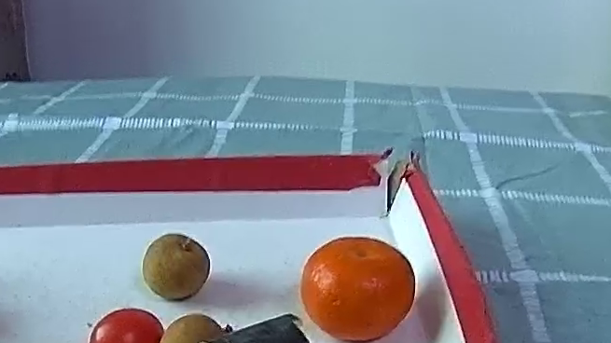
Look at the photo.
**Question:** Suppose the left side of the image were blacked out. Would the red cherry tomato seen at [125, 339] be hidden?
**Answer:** Yes.

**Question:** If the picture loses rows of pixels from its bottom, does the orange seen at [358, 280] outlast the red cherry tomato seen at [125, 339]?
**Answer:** Yes.

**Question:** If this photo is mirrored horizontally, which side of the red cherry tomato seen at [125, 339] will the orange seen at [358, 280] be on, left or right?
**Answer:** Left.

